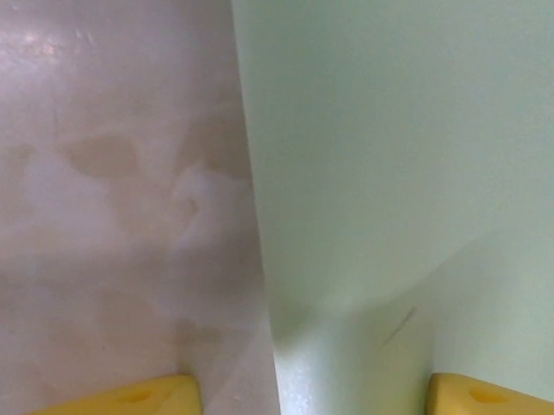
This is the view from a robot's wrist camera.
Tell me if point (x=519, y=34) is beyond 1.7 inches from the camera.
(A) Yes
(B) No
(A)
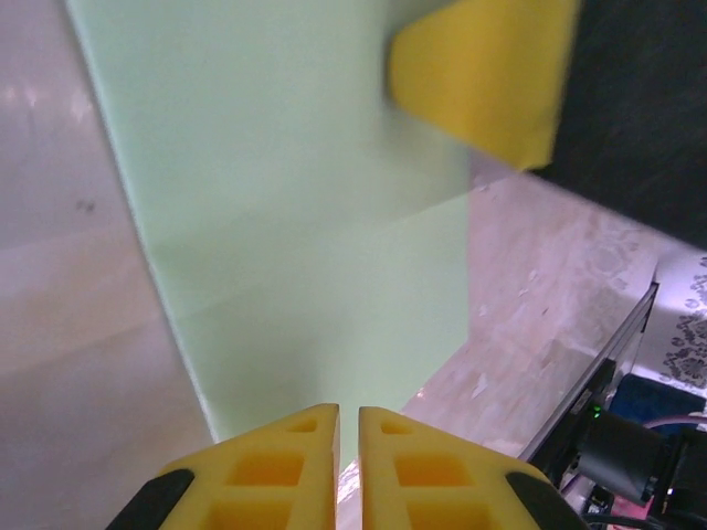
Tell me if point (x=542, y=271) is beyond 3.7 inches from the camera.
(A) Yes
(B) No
(A)
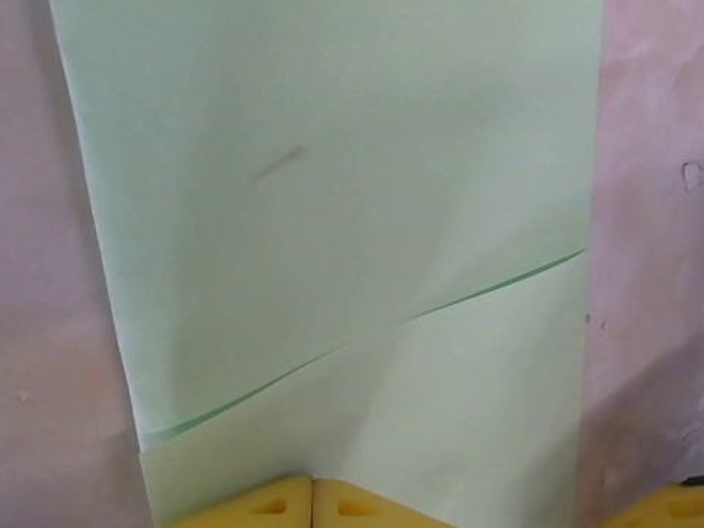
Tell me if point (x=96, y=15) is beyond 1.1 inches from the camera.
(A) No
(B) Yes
(B)
